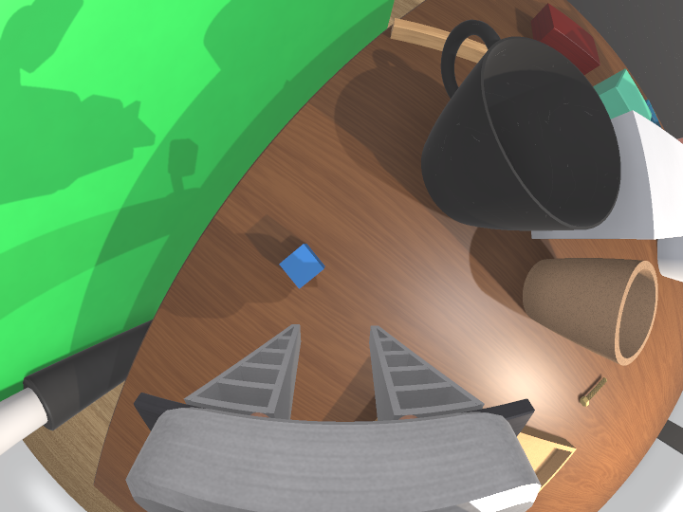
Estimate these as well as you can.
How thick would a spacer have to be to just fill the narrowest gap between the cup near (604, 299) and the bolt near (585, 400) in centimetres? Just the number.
14.0

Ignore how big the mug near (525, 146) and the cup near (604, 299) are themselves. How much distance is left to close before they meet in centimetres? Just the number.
4.3

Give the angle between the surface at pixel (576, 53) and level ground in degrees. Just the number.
90

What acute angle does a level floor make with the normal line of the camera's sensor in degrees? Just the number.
87

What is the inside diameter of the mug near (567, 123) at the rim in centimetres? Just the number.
9.5

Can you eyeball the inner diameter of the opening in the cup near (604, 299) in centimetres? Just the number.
5.6

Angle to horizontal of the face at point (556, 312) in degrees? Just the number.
87

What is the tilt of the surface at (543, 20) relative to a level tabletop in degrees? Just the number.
90

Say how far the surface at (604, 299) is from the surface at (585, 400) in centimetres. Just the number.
21.4

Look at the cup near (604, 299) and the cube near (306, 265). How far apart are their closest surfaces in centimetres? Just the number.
16.2

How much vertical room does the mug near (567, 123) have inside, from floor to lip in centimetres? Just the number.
10.0

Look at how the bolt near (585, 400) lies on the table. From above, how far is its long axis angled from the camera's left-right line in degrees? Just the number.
29

